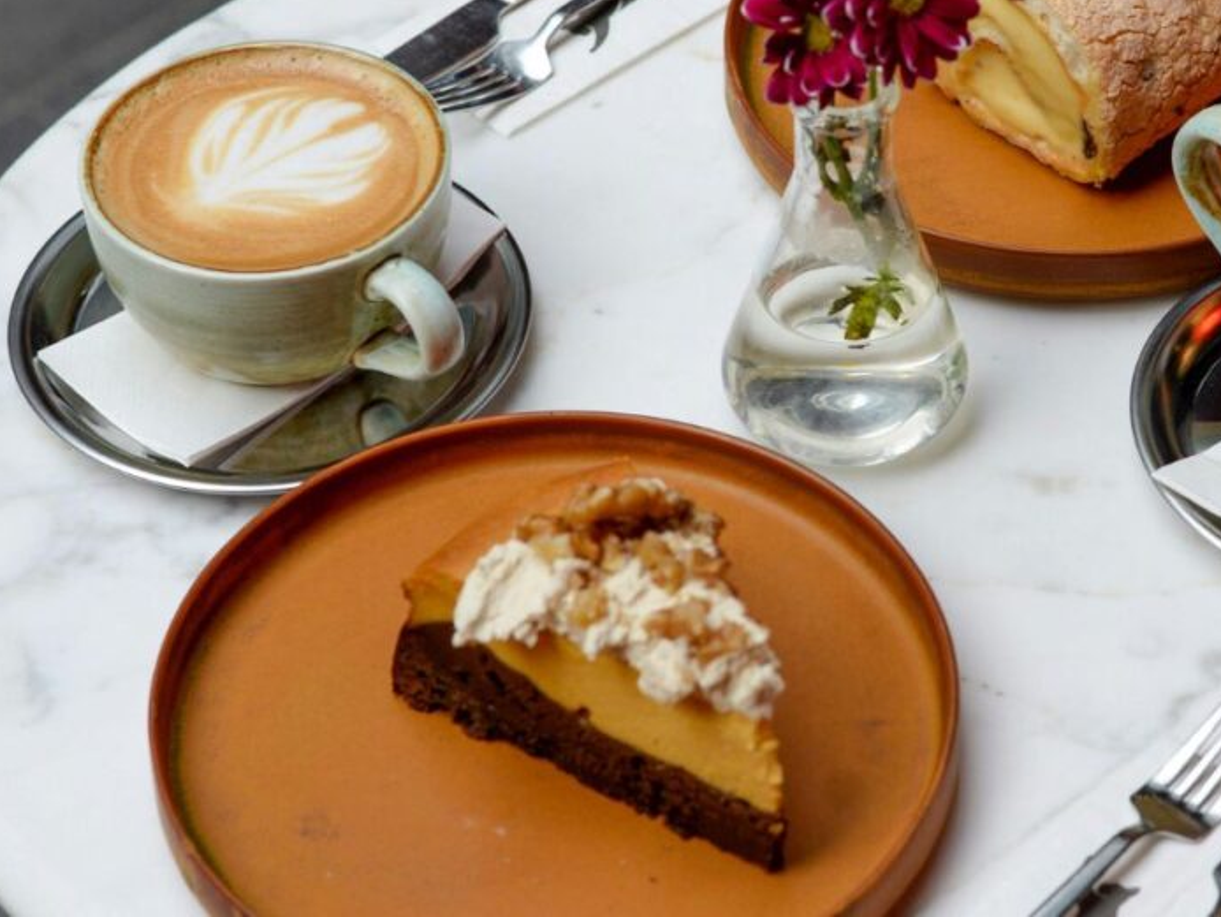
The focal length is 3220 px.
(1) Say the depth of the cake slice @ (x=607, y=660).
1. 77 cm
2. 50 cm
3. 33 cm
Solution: 1.
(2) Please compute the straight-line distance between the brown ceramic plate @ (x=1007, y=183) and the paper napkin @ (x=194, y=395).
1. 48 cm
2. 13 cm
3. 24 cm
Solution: 3.
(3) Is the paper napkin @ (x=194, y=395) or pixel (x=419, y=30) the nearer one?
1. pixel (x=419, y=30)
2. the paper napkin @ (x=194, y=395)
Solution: 2.
